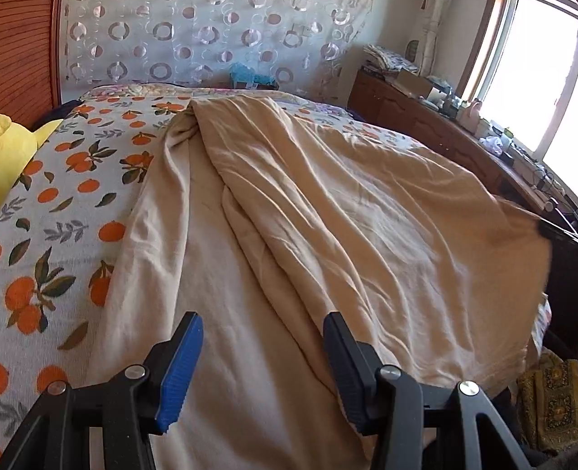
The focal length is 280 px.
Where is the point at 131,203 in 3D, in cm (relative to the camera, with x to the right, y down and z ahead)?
(-12.1, -2.5, 19.0)

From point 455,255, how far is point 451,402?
237mm

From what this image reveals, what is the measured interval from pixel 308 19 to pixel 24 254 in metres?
2.199

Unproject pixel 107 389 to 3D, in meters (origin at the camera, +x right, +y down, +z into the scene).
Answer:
(-0.051, 0.044, 0.059)

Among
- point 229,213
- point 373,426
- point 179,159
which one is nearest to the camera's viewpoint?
point 373,426

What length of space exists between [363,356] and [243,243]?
0.119m

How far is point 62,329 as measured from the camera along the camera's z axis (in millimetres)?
109

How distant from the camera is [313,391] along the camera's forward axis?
128 millimetres

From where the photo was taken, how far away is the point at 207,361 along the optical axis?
0.123 metres

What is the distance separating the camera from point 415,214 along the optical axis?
0.294 m

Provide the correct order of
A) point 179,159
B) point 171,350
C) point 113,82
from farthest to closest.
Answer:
1. point 113,82
2. point 179,159
3. point 171,350

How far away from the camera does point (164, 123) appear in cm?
29.6

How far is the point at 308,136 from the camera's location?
0.307 meters

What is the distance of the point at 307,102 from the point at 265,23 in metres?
0.823

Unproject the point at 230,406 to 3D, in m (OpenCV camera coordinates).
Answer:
(-0.026, 0.080, 0.110)

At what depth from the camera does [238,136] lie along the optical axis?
259 millimetres

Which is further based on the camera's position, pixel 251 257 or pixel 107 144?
pixel 107 144

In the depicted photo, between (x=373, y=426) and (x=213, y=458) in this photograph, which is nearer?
(x=373, y=426)

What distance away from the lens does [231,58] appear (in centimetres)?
170.5

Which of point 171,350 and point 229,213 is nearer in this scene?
point 171,350

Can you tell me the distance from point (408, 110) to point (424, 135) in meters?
0.226

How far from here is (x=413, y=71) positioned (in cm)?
169.4

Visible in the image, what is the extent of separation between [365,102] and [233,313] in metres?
2.227
